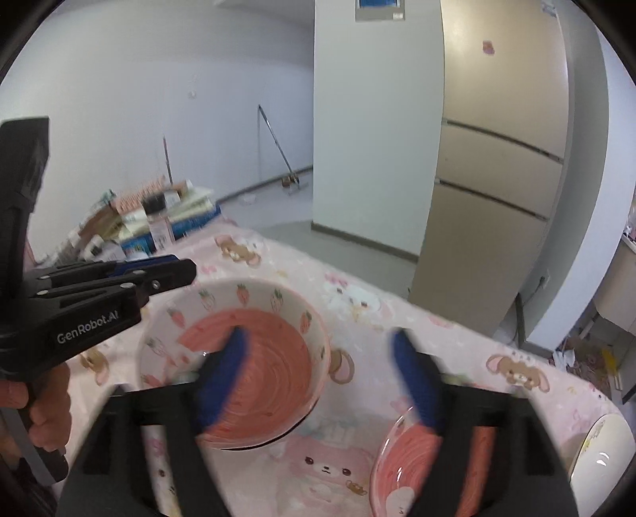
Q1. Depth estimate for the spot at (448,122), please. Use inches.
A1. 27.5 inches

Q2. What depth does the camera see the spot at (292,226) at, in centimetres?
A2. 207.2 centimetres

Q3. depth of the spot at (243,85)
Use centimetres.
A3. 207.1 centimetres

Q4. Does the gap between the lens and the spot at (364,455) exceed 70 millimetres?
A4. Yes

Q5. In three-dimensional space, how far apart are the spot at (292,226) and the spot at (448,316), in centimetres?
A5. 144.2 centimetres

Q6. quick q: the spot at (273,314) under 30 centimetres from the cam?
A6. Yes

